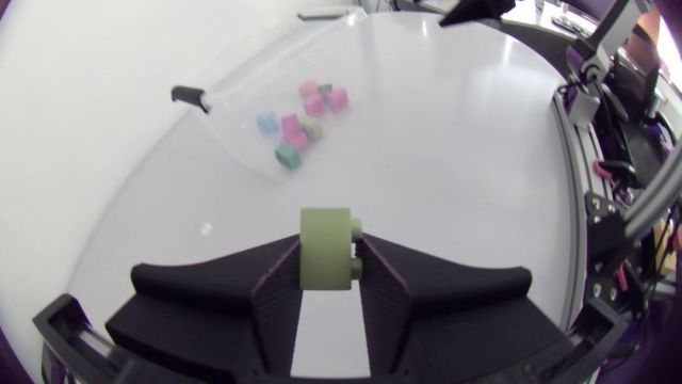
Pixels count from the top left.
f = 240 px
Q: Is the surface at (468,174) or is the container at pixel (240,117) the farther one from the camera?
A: the surface at (468,174)
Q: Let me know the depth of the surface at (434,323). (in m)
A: 0.037 m
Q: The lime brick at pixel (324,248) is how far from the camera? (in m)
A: 0.093 m
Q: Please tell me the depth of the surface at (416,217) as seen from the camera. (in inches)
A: 10.9 in
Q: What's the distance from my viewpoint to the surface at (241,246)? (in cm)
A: 30.1 cm
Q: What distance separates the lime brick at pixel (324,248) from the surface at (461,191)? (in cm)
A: 25.9 cm
